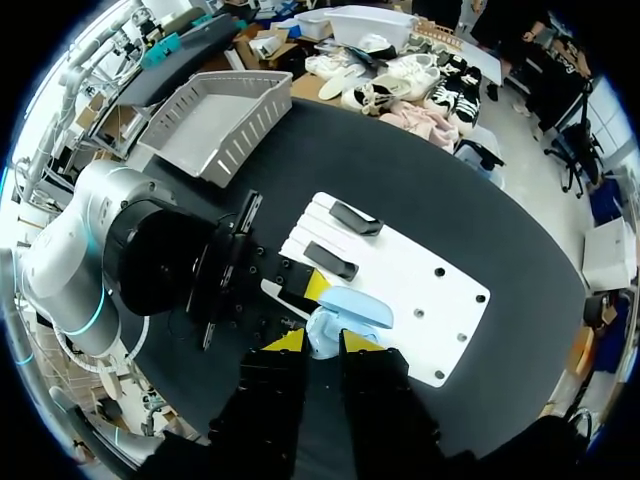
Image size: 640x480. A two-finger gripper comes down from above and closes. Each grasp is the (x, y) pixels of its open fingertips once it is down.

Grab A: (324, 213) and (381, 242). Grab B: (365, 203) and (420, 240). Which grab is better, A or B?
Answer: A

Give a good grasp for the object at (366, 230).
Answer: [[346, 237], [362, 210]]

